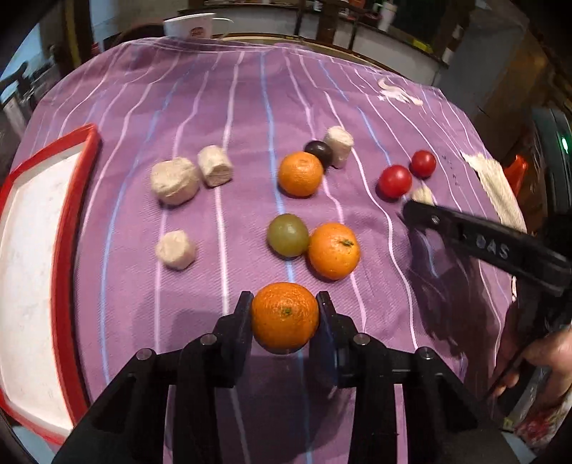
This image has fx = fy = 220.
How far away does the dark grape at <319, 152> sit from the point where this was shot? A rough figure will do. 17 centimeters, roughly.
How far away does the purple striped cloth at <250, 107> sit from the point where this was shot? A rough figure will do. 21 centimeters, roughly.
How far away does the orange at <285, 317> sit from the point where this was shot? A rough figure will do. 10 centimeters, roughly.
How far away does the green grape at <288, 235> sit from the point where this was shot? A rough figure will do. 13 centimeters, roughly.
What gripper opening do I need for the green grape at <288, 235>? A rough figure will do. Just about 3 centimeters.
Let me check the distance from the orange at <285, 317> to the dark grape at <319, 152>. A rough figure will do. approx 13 centimeters
